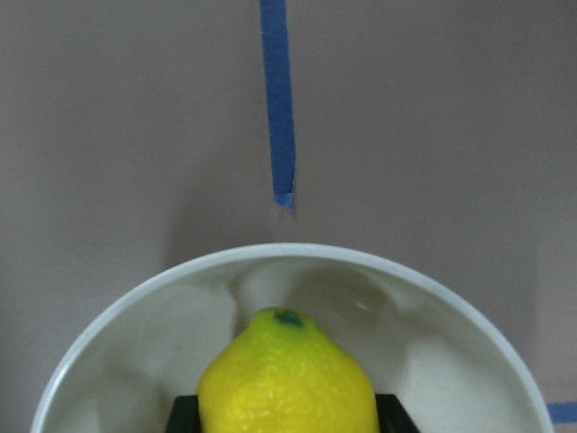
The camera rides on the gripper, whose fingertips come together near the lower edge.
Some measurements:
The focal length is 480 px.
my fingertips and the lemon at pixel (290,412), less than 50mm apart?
Yes.

